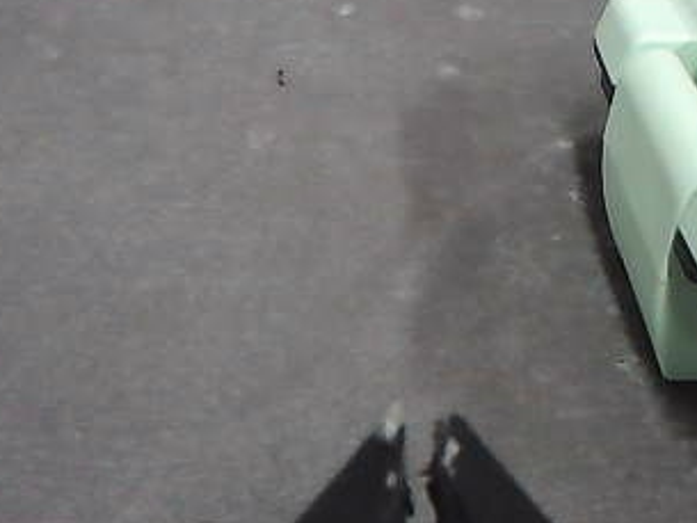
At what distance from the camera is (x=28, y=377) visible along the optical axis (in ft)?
0.994

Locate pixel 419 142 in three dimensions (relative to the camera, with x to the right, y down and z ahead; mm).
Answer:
(29, -48, 416)

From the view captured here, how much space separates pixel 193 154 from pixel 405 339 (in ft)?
0.432

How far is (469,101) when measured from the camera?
44.5 centimetres

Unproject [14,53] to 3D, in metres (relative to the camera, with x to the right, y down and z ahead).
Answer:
(-0.148, -0.093, 0.470)

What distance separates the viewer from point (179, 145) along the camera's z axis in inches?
16.13

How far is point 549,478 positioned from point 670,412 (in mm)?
46

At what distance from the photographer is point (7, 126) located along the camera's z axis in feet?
1.371

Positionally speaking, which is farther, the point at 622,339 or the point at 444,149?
the point at 444,149

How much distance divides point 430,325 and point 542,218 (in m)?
0.075

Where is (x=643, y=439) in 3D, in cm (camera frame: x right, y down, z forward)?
(8.2, 4.9, 28.6)

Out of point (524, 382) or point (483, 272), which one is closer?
point (524, 382)

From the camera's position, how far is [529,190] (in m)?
0.389

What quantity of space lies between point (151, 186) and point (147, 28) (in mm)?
143

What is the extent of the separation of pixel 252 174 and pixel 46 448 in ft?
0.474

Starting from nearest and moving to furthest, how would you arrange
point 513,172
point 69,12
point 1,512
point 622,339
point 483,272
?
point 1,512 → point 622,339 → point 483,272 → point 513,172 → point 69,12

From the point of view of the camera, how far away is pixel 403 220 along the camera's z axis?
370 millimetres

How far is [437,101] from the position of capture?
444mm

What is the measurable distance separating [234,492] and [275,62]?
25.0 centimetres

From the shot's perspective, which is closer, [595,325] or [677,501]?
[677,501]

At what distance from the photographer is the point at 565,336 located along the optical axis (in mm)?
321

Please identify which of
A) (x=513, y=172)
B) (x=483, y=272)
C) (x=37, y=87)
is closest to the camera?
(x=483, y=272)

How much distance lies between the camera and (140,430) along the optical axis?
0.287m
